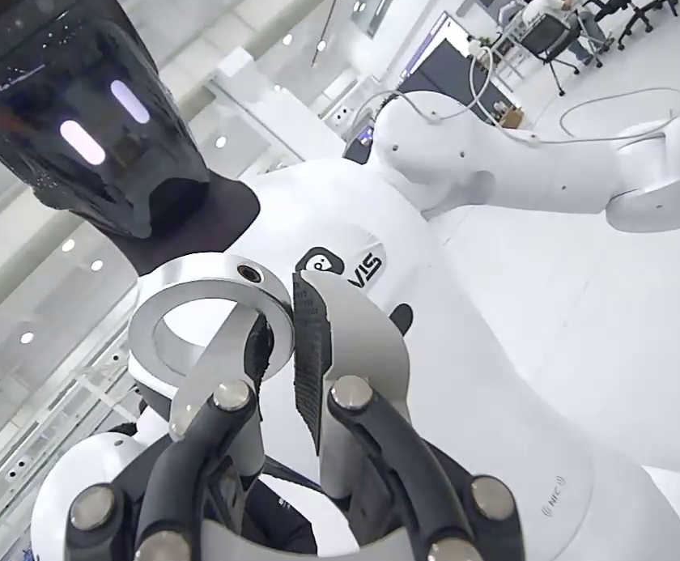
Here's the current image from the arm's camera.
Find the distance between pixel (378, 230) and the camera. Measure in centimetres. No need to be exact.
Looks like 31 centimetres.
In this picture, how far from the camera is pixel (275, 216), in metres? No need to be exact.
Estimated at 0.32 metres.
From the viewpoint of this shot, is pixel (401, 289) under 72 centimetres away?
yes
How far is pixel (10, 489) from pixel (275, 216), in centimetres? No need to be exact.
Estimated: 709 centimetres.
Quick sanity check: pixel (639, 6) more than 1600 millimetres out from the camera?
yes
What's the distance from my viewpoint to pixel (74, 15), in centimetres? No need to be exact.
The camera is 27 centimetres from pixel (74, 15).
